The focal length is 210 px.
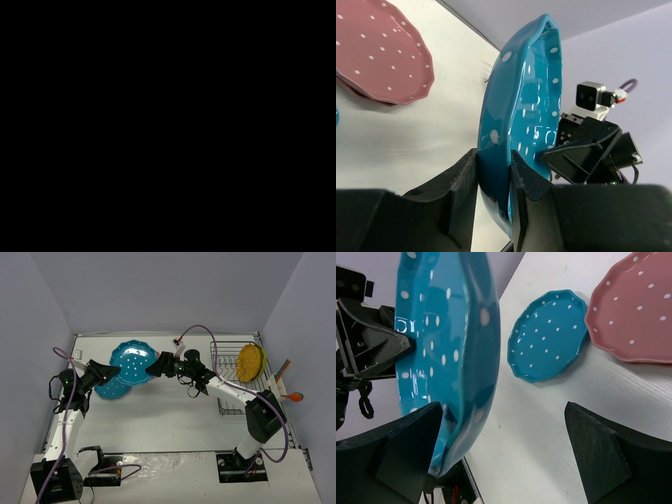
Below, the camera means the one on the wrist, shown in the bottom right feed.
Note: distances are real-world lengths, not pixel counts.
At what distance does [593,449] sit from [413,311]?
22.3 cm

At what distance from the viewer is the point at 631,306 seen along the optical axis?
291 mm

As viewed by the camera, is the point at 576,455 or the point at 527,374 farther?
the point at 527,374

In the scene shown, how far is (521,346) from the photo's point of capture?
468mm

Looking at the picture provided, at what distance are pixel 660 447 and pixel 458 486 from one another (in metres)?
0.523

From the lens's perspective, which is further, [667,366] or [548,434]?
[548,434]

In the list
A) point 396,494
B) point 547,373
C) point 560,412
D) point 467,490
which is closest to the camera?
point 396,494

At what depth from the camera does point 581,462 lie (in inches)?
4.51

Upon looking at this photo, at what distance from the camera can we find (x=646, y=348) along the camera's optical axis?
25.6 centimetres

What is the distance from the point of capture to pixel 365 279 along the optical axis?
0.921 ft

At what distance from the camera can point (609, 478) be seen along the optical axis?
8.5 cm

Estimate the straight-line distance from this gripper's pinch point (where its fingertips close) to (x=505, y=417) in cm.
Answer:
31.5

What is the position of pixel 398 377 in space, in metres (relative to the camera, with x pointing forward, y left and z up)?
(0.228, 0.115, 0.000)

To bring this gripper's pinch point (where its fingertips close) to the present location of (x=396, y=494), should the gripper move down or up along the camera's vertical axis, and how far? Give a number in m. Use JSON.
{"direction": "down", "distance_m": 0.030}

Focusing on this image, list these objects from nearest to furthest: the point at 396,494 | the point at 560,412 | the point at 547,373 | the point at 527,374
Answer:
the point at 396,494
the point at 560,412
the point at 547,373
the point at 527,374

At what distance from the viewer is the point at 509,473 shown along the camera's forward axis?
403 mm

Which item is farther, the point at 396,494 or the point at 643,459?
the point at 396,494

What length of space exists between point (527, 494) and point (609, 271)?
0.395m

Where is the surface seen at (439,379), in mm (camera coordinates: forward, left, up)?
(189, 57, -2)

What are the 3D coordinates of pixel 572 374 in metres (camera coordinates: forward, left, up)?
(0.364, -0.123, 0.005)

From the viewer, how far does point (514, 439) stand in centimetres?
42.0

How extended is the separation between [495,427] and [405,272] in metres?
0.351

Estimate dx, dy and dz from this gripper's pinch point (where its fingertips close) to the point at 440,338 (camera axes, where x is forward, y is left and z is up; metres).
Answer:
(0.041, 0.057, 0.056)

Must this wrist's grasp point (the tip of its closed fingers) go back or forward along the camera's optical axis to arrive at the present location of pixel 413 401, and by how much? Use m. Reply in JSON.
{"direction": "forward", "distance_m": 0.074}

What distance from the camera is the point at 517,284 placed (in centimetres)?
56.8

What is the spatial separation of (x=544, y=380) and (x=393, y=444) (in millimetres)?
344

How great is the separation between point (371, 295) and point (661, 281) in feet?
1.322
